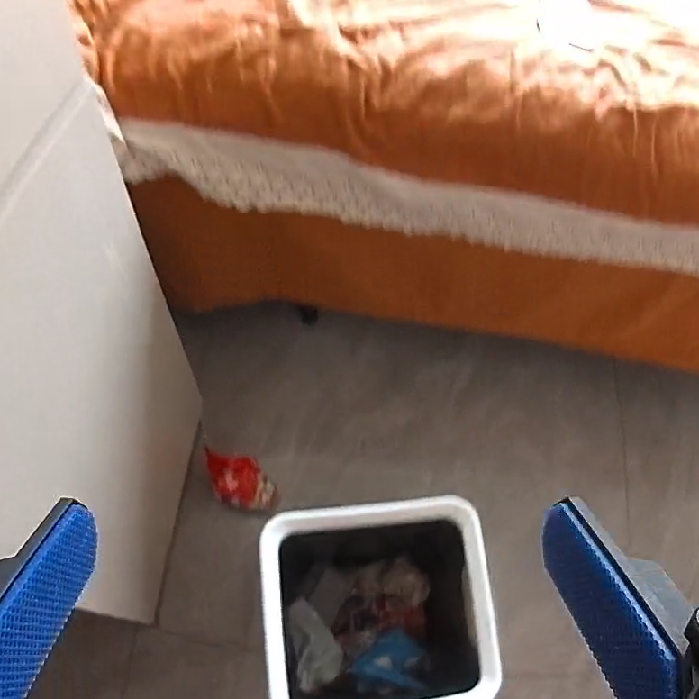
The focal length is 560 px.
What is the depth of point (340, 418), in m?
0.884
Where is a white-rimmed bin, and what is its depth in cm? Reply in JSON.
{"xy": [440, 531], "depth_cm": 53.9}
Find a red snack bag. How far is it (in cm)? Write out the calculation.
Pixel: (240, 483)
Opposite edges: (209, 475), (275, 489)
Size in the image = sqrt((275 - 209)^2 + (489 - 475)^2) = 67 px
Actual size: about 10.0 cm
Depth = focal length * actual size / size in the image = 560 * 10.0 / 67 = 83.6 cm
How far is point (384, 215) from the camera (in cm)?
60.9
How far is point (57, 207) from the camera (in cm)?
33.8
